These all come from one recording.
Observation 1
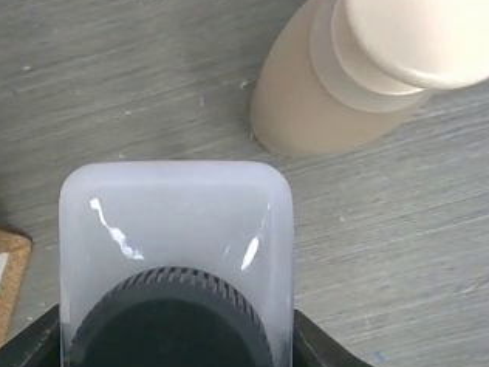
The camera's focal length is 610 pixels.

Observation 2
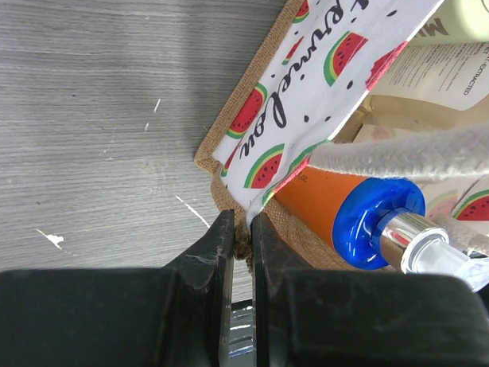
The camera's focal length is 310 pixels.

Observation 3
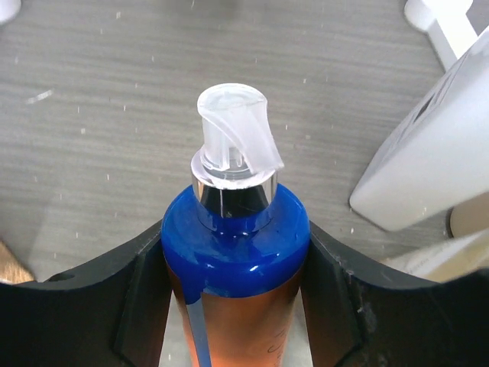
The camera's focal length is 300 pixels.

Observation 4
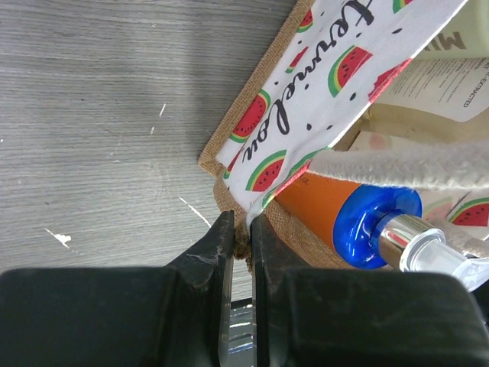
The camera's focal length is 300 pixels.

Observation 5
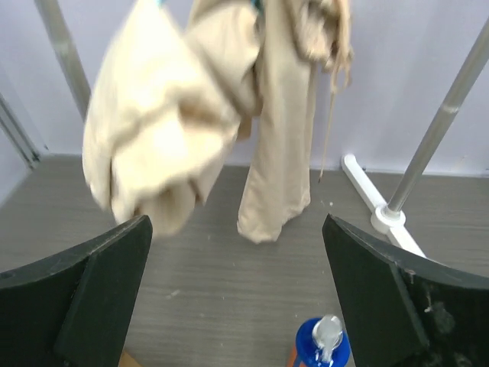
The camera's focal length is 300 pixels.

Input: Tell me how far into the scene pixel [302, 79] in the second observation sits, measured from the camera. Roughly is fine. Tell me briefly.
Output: 156 millimeters from the camera.
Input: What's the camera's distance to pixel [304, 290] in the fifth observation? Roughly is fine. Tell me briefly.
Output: Approximately 494 millimeters.
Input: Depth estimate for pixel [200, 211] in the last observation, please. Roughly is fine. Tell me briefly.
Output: 619 millimeters or so.
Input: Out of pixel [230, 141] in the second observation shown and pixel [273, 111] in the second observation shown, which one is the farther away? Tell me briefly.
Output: Pixel [230, 141] in the second observation shown, I'd say.
